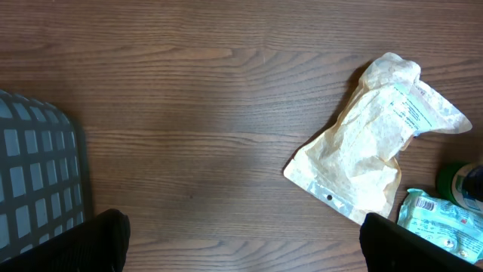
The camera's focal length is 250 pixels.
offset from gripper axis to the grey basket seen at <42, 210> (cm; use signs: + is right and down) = -19.9, 10.1
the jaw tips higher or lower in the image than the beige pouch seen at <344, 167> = lower
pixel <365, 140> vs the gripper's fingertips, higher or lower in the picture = higher
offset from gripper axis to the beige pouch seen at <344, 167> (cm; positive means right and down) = 13.9, 11.1
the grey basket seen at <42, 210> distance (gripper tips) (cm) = 25.0
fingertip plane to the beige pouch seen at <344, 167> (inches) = 8.2
